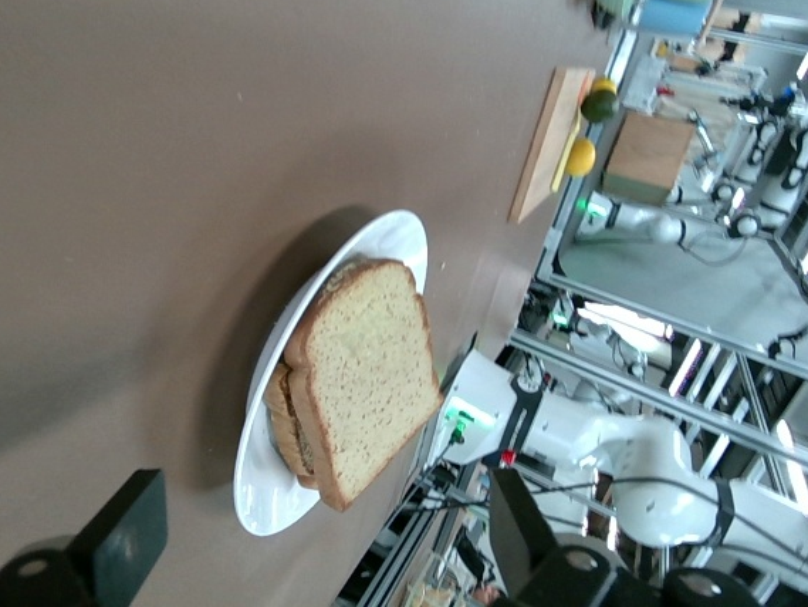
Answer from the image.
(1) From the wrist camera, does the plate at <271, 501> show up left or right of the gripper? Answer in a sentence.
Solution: Relative to the gripper, the plate at <271, 501> is on the left.
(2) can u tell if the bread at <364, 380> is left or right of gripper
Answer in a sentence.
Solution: Relative to the gripper, the bread at <364, 380> is on the right.
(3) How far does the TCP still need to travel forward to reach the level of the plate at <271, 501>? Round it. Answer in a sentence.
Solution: Ignoring sideways offset, the plate at <271, 501> is ahead of the fingertips along the tool axis by 7 inches.
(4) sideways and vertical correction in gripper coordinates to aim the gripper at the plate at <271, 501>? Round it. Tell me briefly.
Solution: Move the gripper 2 inches left and 4 inches down.
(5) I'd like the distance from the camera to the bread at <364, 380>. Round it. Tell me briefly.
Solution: The depth of the bread at <364, 380> is 13 inches.
